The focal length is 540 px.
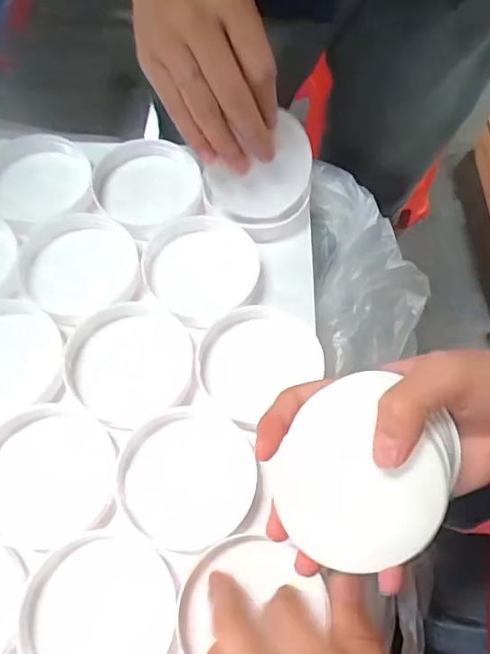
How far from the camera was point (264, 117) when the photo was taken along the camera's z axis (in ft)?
1.134

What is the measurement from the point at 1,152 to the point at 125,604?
332 mm

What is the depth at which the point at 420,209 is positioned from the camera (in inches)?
50.18

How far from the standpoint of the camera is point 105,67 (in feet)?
1.568

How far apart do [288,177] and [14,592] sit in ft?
0.987

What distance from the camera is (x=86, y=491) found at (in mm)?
315

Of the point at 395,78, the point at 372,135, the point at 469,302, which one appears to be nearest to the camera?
the point at 395,78

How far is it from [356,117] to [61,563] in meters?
0.495

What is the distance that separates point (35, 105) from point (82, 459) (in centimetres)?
35.3

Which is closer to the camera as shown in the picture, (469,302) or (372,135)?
(372,135)

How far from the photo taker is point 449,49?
477mm

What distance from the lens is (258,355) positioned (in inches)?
13.50

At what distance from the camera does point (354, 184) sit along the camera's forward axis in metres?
0.487

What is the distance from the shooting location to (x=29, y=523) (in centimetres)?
30.7

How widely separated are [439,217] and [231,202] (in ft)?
3.388

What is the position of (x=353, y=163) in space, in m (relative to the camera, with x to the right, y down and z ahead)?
(0.127, -0.190, 0.630)

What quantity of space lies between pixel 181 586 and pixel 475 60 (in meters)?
0.502

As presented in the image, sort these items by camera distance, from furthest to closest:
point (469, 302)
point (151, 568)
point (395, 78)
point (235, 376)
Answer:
point (469, 302), point (395, 78), point (235, 376), point (151, 568)

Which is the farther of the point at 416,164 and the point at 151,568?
the point at 416,164

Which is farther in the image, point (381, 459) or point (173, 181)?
point (173, 181)

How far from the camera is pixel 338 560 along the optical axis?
23.6 centimetres

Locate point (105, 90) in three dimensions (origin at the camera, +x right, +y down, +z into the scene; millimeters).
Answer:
(-127, -214, 492)

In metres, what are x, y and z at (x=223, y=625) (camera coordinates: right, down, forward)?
(-0.009, 0.132, 0.237)
